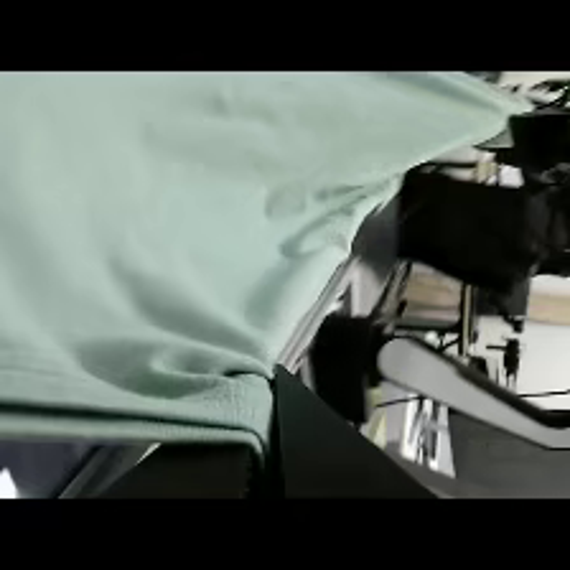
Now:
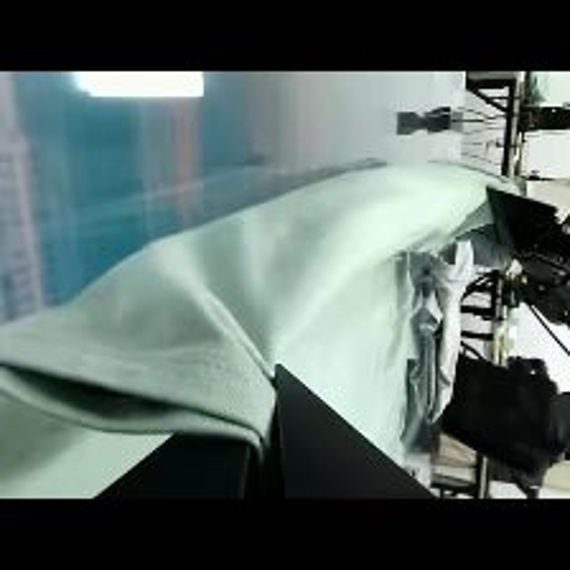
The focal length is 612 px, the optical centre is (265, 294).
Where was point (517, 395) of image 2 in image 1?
[487, 215]
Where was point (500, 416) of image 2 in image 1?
[471, 238]
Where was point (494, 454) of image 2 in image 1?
[468, 277]
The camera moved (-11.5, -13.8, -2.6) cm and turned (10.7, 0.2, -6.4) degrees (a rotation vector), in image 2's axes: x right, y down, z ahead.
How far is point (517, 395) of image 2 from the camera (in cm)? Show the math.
Match in image 1: (487, 215)
Lens distortion: small
With the camera's turn undone = (487, 215) rotated by (-10.7, -0.2, 6.4) degrees = (485, 355)
Disparity in y = 355 - 395 = -40 px
Pixels from centre = 355 - 294 = 61 px
Depth = (focal length * move down - pixels from centre * move ahead) / disparity = (612 * (-13.8) - 61 * (-2.6)) / (-40) = (-8445.6 - (-158.6)) / (-40) = -8287 / (-40) = 207.2 cm
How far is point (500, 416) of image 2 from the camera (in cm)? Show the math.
Match in image 1: (471, 238)
Lens distortion: small
With the camera's turn undone = (471, 238) rotated by (-10.7, -0.2, 6.4) degrees = (468, 376)
Disparity in y = 376 - 416 = -40 px
Pixels from centre = 376 - 294 = 82 px
Depth = (focal length * move down - pixels from centre * move ahead) / disparity = (612 * (-13.8) - 82 * (-2.6)) / (-40) = (-8445.6 - (-213.2)) / (-40) = -8232.4 / (-40) = 205.8 cm
